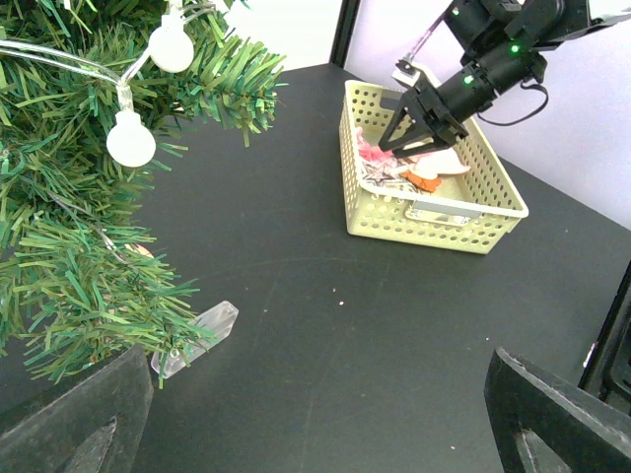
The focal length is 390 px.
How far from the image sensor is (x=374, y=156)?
60.6 centimetres

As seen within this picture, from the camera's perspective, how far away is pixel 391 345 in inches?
14.90

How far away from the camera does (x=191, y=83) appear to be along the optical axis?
0.525 ft

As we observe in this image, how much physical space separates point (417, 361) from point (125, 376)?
332 mm

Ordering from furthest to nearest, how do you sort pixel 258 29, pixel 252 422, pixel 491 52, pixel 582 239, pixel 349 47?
pixel 349 47 > pixel 258 29 > pixel 582 239 > pixel 491 52 > pixel 252 422

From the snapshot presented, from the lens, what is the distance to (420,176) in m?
0.59

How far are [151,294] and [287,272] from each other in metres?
0.24

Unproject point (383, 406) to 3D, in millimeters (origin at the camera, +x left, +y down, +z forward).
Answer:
(-57, 145, 333)

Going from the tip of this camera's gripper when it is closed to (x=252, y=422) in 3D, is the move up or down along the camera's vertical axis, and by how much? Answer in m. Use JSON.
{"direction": "down", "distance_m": 0.111}

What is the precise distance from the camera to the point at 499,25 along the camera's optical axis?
437mm

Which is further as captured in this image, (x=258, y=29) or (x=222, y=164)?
(x=258, y=29)

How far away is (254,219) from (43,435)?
40.9 centimetres

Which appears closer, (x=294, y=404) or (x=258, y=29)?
(x=294, y=404)

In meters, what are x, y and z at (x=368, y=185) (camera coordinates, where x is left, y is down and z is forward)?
(-0.057, -0.060, 0.428)

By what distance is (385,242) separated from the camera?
483 millimetres

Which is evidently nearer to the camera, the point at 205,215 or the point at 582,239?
the point at 205,215

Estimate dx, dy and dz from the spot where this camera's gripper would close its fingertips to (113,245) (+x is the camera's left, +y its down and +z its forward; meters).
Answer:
(0.106, -0.030, 0.103)

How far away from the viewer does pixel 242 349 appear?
343 millimetres

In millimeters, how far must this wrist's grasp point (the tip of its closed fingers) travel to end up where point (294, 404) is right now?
246

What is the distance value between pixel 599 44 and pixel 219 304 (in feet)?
2.31

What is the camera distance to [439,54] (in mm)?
774

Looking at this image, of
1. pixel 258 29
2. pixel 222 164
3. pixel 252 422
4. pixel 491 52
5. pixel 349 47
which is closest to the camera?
pixel 252 422

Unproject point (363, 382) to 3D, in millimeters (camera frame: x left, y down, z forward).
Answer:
(-42, 128, 344)

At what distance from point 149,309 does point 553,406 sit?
0.514ft

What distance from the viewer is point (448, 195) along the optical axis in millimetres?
581

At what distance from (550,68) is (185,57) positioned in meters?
0.73

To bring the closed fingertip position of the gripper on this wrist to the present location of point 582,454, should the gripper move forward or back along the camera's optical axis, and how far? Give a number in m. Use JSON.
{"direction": "back", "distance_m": 0.034}
